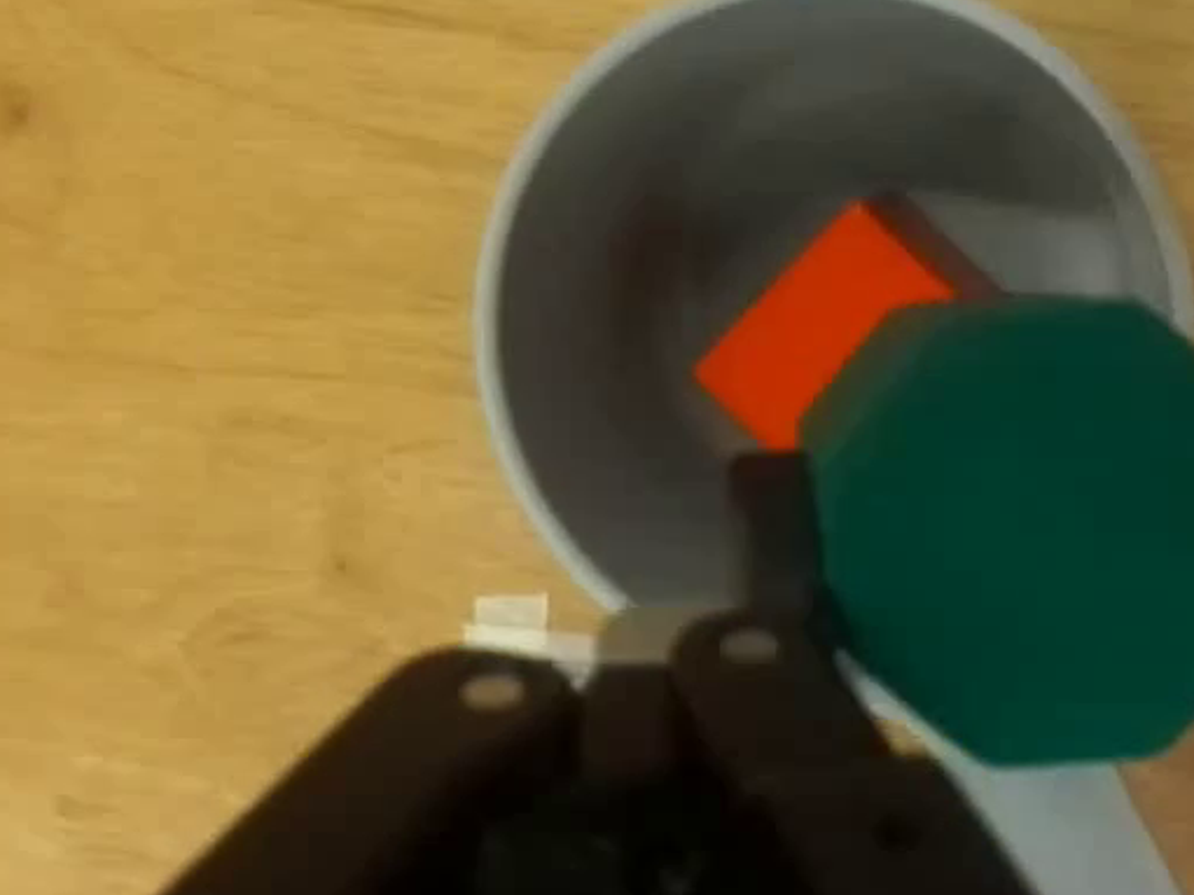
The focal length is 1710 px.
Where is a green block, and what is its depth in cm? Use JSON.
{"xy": [1057, 531], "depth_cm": 14.6}
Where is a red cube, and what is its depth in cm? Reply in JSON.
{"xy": [814, 316], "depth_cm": 22.4}
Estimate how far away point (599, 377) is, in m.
0.235
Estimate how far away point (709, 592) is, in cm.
22.0
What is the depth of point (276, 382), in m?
0.284
